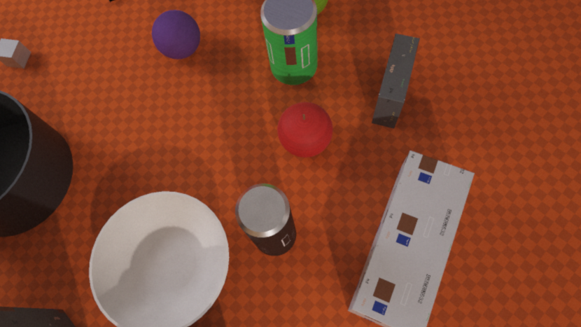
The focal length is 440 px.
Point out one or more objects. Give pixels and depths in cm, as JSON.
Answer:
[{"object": "box", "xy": [412, 246], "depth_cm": 46.2}, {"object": "bowl", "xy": [159, 264], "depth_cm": 53.5}, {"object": "ball", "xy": [176, 34], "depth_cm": 58.2}, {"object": "cube", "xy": [12, 53], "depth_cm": 62.6}]

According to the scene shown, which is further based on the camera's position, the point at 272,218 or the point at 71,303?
the point at 71,303

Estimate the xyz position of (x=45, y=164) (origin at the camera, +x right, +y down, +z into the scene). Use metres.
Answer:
(-0.298, 0.001, 0.526)

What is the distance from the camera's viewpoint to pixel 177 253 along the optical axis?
1.767ft

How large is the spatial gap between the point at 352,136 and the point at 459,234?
0.585 feet

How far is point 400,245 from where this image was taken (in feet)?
1.518

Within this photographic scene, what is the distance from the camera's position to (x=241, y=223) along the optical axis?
414 mm

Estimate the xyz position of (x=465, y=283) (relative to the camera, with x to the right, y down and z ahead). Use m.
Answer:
(0.202, 0.139, 0.510)

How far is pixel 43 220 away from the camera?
1.856 ft

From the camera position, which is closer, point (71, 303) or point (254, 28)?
point (71, 303)

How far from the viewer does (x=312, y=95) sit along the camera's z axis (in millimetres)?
605

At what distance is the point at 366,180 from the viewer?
1.835 feet

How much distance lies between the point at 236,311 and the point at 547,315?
34.9 centimetres

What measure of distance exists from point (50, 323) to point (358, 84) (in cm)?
47.5

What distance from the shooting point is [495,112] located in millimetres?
580

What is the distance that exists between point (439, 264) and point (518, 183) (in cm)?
17.5

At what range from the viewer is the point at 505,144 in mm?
564
